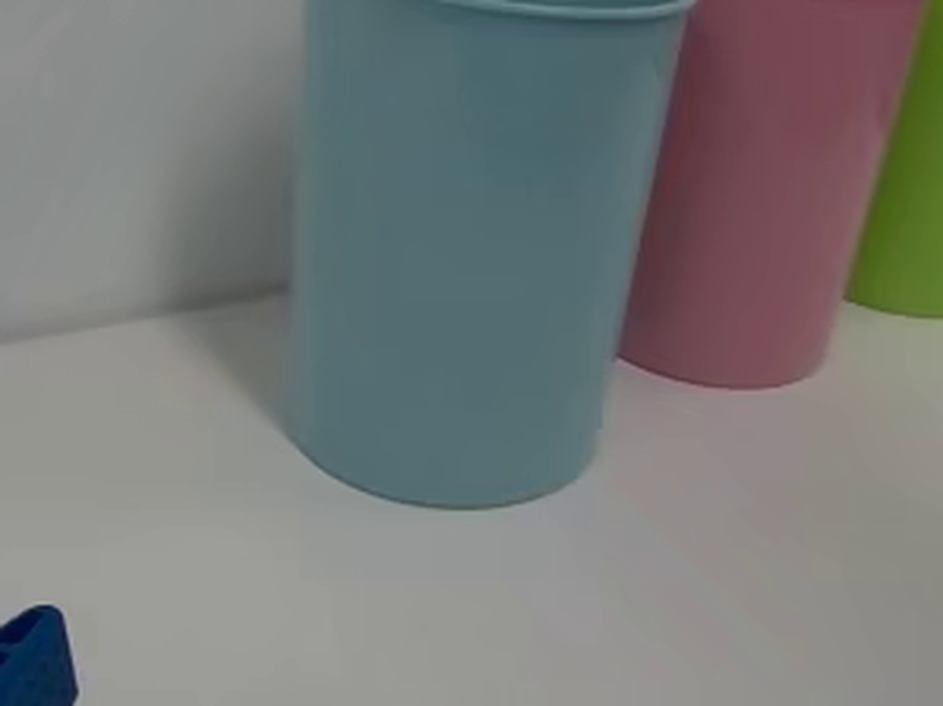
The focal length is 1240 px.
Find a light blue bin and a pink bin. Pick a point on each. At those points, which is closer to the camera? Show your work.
Light blue bin: pixel (474, 162), depth: about 46.9 cm
Pink bin: pixel (790, 77), depth: about 59.4 cm
Depths: 46.9 < 59.4
Answer: light blue bin
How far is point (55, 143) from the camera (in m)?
0.59
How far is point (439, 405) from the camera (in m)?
0.52
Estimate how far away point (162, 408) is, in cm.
58.2
